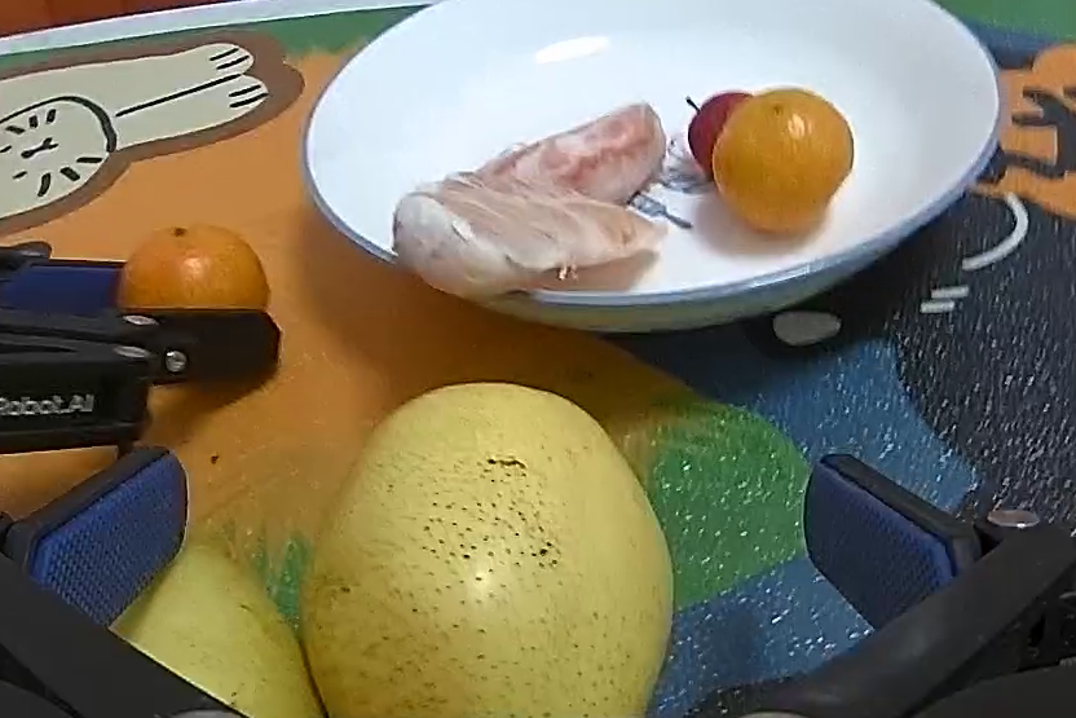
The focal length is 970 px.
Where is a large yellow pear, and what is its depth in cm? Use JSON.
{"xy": [489, 578], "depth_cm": 11.8}
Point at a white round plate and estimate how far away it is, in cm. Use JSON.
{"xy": [532, 52], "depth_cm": 34.5}
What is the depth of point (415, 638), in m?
0.116
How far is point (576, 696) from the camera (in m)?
0.111
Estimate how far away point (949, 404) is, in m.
0.207
